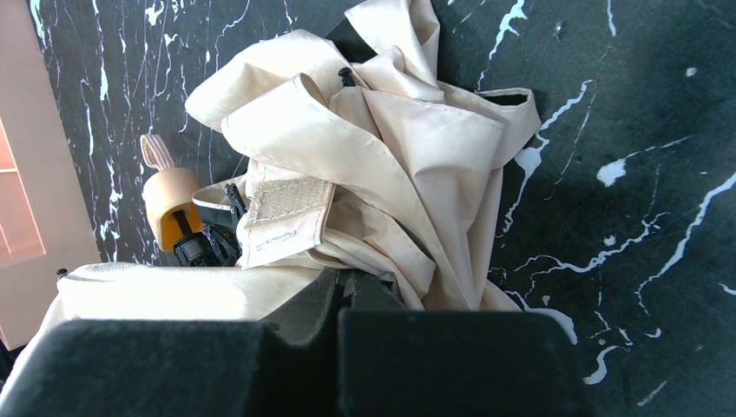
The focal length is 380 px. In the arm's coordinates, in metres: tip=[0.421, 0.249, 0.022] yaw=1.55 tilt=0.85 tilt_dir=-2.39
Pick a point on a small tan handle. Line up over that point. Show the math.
Small tan handle: at (157, 156)
Where the gripper would land: (362, 249)
Gap right in the picture ≈ -0.157 m
Gap up in the picture ≈ 0.024 m
Picture right, in the arm's axes = (cos(yaw), sin(yaw)) = (cos(1.55), sin(1.55)) = (0.021, 1.000)
Picture up, in the arm's axes = (-sin(yaw), cos(yaw)) = (-1.000, 0.021)
Move = gap right × picture right + gap up × picture up = -0.157 × (0.021, 1.000) + 0.024 × (-1.000, 0.021) = (-0.027, -0.156) m
Goal = tip + move = (0.421, 0.249) + (-0.027, -0.156) = (0.394, 0.093) m
Distance to move = √((-0.027)² + (-0.156)²) = 0.158 m
Lined up to begin with (within 0.02 m)? 0.158 ≥ 0.02, so no
